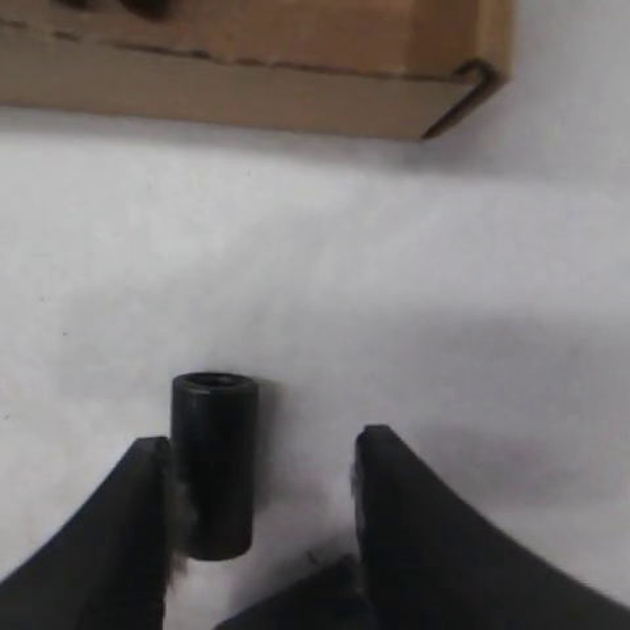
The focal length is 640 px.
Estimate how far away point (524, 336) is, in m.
0.132
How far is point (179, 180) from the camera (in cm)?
13.2
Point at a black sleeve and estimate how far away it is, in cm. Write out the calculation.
Pixel: (215, 479)
Opposite edges: (214, 373), (214, 561)
Apparent size = 561 - 373 = 188 px
Real size ~ 3.6 cm
Depth = focal length * real size / apparent size = 640 * 3.6 / 188 = 12.3 cm
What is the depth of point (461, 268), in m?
0.132
